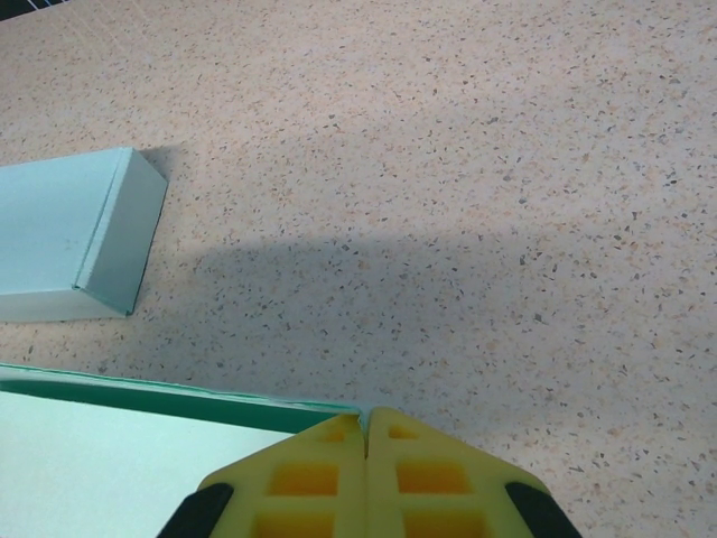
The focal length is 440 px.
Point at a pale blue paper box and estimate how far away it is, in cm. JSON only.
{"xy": [78, 213], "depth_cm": 26.9}
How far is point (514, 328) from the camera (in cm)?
21.5
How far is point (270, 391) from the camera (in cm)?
23.4
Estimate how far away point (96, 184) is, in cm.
27.6
